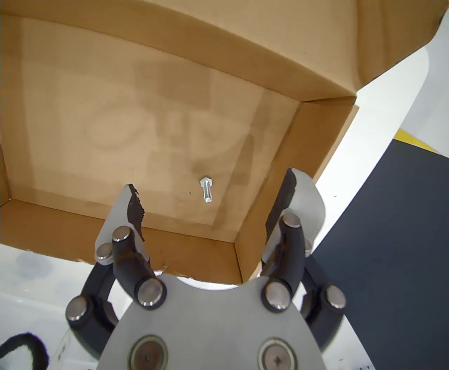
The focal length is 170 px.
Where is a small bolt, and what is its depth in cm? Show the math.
Location: (206, 189)
Edges: (204, 176), (211, 201)
Size in pixels = √((211 - 204)² + (201 - 176)²) = 26 px
True size ≈ 3.1 cm
Depth = focal length × true size / size in pixels = 170 × 3.1 / 26 = 20.3 cm
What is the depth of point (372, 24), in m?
0.101
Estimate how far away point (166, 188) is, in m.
0.203
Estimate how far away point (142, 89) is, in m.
0.157
